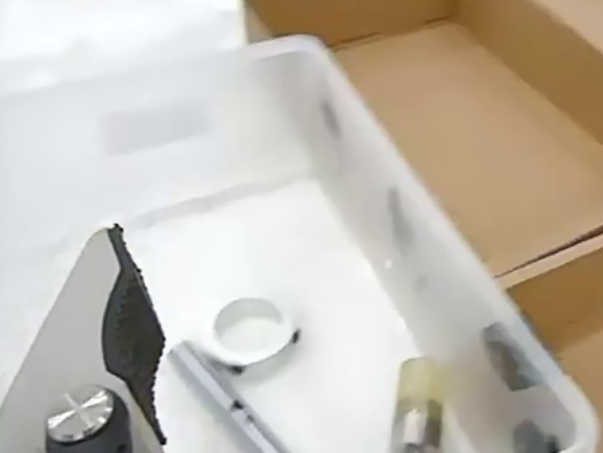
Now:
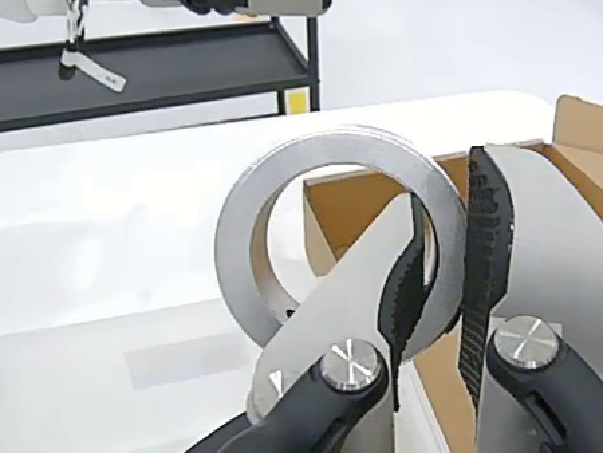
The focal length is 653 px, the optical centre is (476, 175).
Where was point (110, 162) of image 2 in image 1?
[47, 4]
